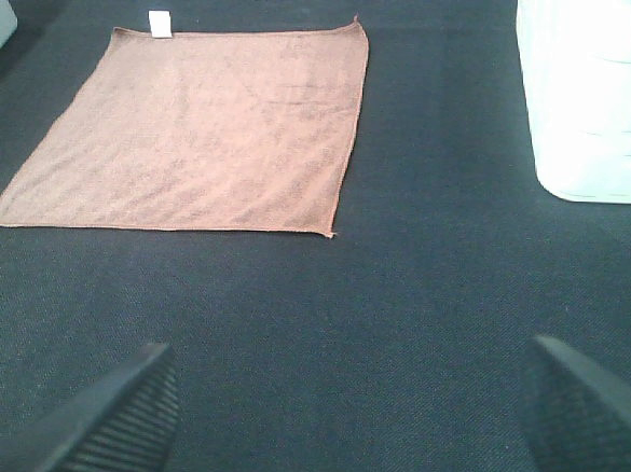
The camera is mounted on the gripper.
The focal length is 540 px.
1. how much left or right till im lined up with the white box near (605, 61)
Give it in cm. Answer in JSON. Count left as positive.
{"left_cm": -18.6}
2. Would the gripper still be short of the white box near (605, 61) after advancing 55 cm in the direction it points? Answer in JSON.
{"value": false}
3. wrist cam says up or down from the gripper's centerline for the white box near (605, 61)? Answer in JSON.
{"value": "up"}
